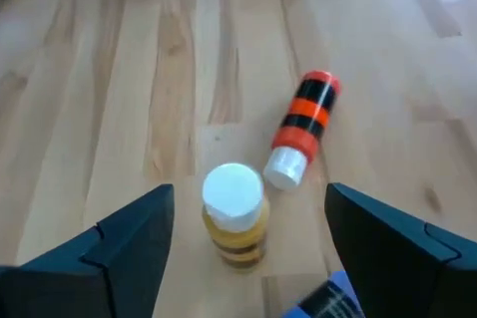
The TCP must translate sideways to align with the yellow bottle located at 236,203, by 0.7 centimeters to the left.
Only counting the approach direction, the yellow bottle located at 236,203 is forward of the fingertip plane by 2.7 centimeters.
